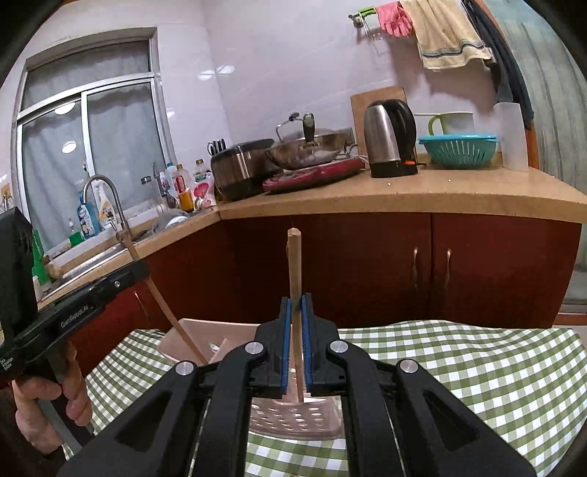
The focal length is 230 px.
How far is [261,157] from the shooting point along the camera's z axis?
879 millimetres

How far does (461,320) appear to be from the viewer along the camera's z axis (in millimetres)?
395

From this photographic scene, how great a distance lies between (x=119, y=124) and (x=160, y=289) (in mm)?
1240

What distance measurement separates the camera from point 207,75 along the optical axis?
1201mm

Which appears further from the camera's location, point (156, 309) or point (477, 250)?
point (156, 309)

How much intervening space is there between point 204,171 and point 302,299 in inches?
45.09

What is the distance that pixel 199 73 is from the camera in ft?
3.787

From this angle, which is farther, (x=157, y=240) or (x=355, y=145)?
(x=355, y=145)

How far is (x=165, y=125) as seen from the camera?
111.5 cm

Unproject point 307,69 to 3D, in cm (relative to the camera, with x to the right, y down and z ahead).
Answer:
(6.0, -90.1, 87.4)

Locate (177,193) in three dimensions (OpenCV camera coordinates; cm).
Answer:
(-63.0, -28.9, 106.3)

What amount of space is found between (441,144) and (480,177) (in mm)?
177

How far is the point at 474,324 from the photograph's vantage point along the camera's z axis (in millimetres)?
372

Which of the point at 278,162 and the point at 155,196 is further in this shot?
the point at 155,196

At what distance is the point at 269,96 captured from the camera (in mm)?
1083

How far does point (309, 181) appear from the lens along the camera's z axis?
25.81 inches

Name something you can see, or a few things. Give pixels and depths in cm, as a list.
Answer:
- pink tray (235, 332): 21.9 cm
- green-and-white checked cloth (459, 360): 22.2 cm
- pink perforated basket (294, 415): 16.8 cm
